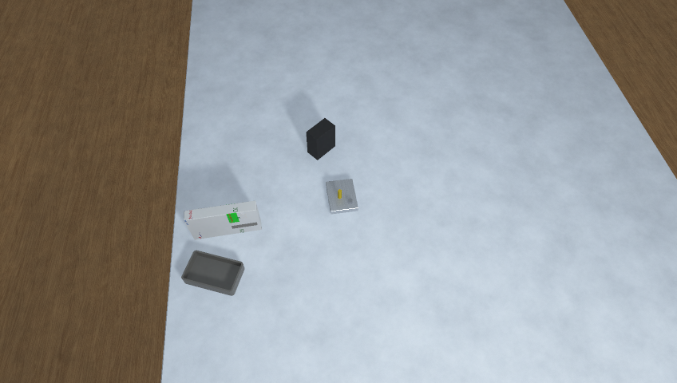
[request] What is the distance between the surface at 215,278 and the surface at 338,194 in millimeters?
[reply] 265
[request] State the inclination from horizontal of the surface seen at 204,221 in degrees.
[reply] 88
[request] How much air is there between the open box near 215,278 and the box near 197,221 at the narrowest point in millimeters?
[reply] 31
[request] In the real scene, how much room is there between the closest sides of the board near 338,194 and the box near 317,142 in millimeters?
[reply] 61
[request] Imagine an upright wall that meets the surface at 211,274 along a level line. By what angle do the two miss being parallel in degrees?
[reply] 90
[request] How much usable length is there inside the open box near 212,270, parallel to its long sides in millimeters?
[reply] 87
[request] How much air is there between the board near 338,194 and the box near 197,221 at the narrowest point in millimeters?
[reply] 130
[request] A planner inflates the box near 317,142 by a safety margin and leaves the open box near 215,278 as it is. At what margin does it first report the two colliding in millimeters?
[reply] 263
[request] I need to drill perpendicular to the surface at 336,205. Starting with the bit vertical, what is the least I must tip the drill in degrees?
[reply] 0
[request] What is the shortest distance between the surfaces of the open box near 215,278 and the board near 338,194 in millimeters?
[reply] 185
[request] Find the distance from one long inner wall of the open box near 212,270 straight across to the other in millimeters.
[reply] 51
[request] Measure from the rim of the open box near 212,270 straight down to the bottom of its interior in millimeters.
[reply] 16
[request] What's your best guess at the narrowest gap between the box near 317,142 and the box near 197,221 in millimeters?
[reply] 173
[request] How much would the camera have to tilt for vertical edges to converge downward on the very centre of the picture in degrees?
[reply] 33
